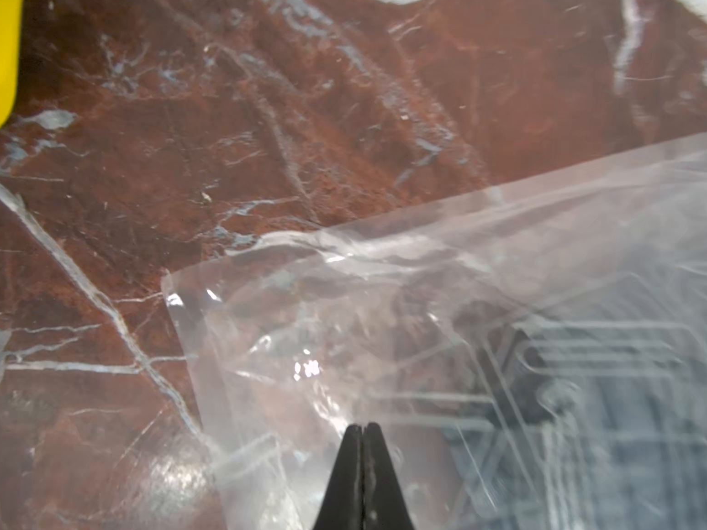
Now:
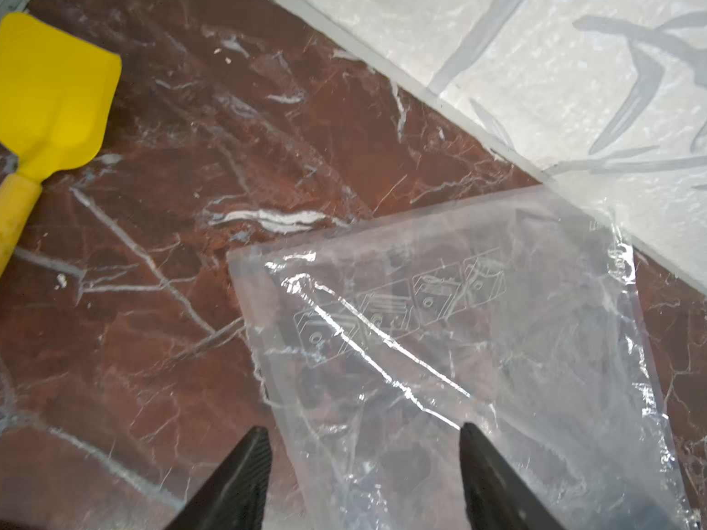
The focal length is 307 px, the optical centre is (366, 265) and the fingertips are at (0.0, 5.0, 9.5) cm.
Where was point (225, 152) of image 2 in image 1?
[265, 110]
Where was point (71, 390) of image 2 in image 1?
out of view
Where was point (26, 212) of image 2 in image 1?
out of view
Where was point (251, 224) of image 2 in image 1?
[304, 259]
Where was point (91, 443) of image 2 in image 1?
out of view
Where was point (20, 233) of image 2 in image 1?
out of view
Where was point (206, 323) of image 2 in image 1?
[209, 439]
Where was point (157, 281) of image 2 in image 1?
[129, 358]
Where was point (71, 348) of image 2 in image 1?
out of view
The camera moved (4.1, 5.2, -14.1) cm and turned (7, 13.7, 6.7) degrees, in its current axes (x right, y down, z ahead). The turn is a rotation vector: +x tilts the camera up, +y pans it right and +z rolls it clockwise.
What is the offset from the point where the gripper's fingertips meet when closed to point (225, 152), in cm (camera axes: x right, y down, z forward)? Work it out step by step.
In image 1: (265, 110)
Lens distortion: small
With the camera's turn undone = (265, 110) rotated by (-7, -13.7, -6.7) degrees = (166, 157)
Shift in x = 166 − 225 = -59 px
Pixels from centre = 166 − 366 = -200 px
Depth = (focal length × move right − pixels from centre × move ahead) ÷ shift = (307 × 4.1 − (-200) × (-14.1)) ÷ (-59) = (1258.7 − 2820) ÷ (-59) = -1561.3 ÷ (-59) = 26.5 cm
Right of the camera ≈ -12.2 cm
Down from the camera ≈ -9.1 cm
Offset = (right, down, depth) − fingertips = (-12.2, -9.1, 26.5) − (0.0, 5.0, 9.5) = (-12.2, -14.1, 17.0) cm
Between the fingers? no
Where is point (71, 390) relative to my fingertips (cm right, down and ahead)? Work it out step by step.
In image 1: out of view, so can't triangulate
Estimated depth ≈ 21.1 cm
Right of the camera ≈ -20.4 cm
Down from the camera ≈ 8.1 cm
Offset = (right, down, depth) − fingertips = (-20.4, 8.1, 21.1) − (0.0, 5.0, 9.5) = (-20.4, 3.1, 11.6) cm
Between the fingers? no
